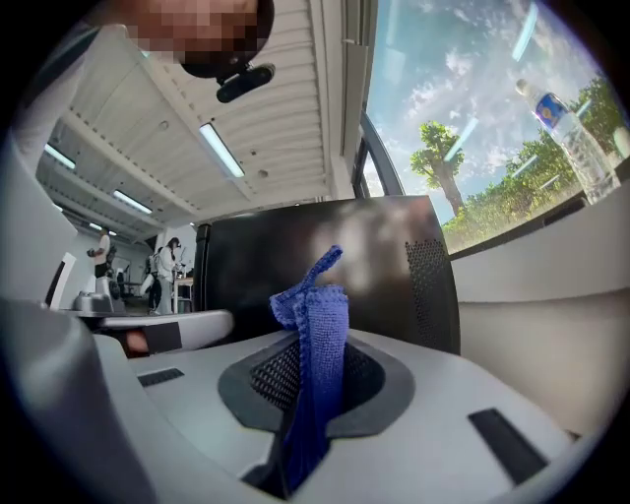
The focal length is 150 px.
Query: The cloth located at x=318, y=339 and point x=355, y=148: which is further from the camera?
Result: point x=355, y=148
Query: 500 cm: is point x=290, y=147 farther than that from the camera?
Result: no
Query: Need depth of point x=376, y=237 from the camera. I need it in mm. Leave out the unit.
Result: 168
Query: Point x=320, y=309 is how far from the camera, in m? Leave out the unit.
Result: 0.078
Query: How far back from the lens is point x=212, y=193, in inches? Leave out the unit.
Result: 129.2
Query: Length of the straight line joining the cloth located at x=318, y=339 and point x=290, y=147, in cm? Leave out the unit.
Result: 324.1
